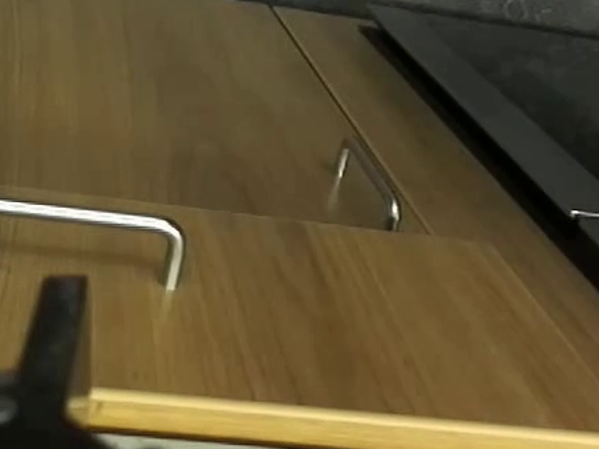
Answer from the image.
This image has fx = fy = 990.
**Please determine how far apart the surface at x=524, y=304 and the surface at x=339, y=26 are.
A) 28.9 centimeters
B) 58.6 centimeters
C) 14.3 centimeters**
B) 58.6 centimeters

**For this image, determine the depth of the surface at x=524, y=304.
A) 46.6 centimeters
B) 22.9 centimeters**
A) 46.6 centimeters

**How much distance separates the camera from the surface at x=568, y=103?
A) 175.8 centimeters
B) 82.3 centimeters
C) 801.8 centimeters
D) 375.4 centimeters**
B) 82.3 centimeters

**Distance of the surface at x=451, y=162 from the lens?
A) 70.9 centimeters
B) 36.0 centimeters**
A) 70.9 centimeters

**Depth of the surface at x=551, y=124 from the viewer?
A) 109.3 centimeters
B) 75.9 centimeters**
B) 75.9 centimeters

